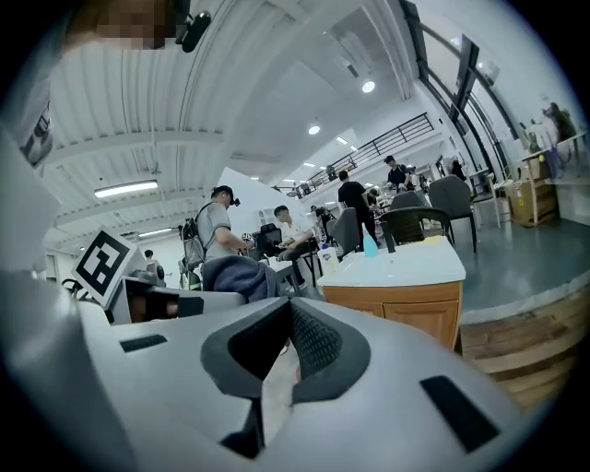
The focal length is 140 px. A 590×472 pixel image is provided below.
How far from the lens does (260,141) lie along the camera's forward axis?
182.46 inches

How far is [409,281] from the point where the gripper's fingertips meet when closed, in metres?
0.507

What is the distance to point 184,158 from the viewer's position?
6.370 ft

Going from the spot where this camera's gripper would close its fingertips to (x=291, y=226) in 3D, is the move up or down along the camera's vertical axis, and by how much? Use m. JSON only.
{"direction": "up", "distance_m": 0.123}

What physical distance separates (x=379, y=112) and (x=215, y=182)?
6316 mm

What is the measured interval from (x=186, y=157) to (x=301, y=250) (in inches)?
99.95

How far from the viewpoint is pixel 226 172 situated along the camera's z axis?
13.038 feet

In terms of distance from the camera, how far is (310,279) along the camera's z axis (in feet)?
6.484

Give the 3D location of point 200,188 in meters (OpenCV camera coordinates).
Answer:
(-2.337, -1.075, 3.075)

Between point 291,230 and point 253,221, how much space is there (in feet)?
7.494

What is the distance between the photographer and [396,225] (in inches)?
34.60

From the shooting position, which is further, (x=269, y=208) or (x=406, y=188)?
(x=269, y=208)

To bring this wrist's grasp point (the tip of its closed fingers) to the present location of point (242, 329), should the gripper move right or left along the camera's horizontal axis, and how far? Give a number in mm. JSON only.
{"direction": "left", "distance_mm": 19}

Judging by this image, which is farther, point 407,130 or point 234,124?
point 407,130

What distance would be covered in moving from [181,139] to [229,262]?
2.268 meters

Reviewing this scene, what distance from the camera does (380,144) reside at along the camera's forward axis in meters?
4.519

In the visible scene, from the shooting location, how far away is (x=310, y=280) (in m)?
1.964

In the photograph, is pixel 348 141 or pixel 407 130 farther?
pixel 348 141

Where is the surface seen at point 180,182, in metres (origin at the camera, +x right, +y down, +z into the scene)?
(-2.484, -1.079, 2.489)

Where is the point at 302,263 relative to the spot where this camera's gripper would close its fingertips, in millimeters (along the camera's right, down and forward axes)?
(148, 405, 1836)

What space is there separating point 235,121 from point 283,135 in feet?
12.796

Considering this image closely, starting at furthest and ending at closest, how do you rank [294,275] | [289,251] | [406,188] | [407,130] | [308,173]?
[308,173]
[407,130]
[406,188]
[289,251]
[294,275]

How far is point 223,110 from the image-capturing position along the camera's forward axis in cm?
140.8

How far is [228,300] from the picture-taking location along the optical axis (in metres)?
0.128

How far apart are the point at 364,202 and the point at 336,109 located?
4097 millimetres

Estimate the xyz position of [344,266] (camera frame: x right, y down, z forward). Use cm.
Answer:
(29.5, 20.7, 75.9)

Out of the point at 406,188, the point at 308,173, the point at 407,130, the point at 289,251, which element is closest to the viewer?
the point at 289,251
